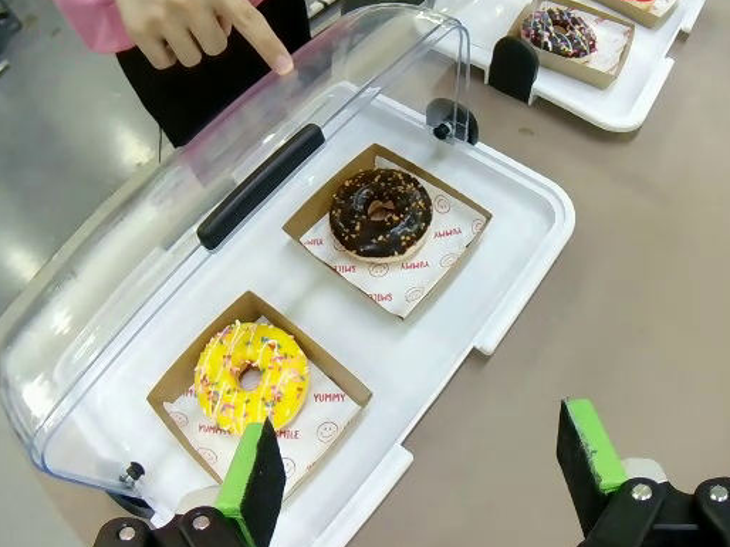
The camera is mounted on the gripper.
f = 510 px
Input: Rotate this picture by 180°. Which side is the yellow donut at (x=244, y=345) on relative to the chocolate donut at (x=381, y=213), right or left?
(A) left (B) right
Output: B
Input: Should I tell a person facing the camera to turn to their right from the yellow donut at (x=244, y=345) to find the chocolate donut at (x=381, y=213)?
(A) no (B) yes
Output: A
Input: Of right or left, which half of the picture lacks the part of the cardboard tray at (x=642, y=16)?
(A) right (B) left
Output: B
